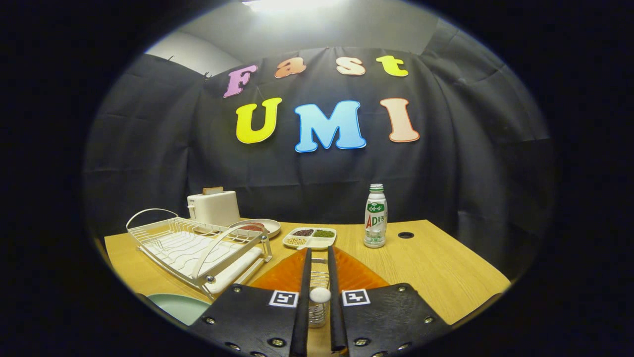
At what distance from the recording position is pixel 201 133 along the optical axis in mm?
812

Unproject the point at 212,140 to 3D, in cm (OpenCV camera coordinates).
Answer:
(-68.4, -31.9, 81.3)

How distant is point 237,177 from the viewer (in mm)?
811

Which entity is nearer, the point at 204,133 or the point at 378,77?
the point at 378,77

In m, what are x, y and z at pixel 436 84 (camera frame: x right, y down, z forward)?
(0.680, -0.687, 0.582)

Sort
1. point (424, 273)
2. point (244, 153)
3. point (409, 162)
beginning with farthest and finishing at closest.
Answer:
1. point (244, 153)
2. point (409, 162)
3. point (424, 273)

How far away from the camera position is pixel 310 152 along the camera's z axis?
76.9 cm

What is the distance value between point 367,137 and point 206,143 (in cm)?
96.1

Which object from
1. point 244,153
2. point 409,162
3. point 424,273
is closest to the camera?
point 424,273

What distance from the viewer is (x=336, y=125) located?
2.432 feet

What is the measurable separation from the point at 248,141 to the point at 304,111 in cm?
35.6

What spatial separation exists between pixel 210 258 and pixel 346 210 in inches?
24.07

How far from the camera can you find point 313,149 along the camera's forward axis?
0.762m

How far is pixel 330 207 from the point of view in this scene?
30.10 inches

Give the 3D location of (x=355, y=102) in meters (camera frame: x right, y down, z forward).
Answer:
(0.170, -0.482, 0.721)

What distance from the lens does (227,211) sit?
1.878 ft

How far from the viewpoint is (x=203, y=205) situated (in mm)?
453

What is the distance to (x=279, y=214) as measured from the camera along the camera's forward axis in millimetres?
796

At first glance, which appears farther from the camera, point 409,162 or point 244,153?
point 244,153

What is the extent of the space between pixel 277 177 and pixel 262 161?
0.129m

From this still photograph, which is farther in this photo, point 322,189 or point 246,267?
point 322,189

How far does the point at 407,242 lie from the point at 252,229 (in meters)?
0.518

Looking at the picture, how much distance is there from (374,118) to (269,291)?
0.834m
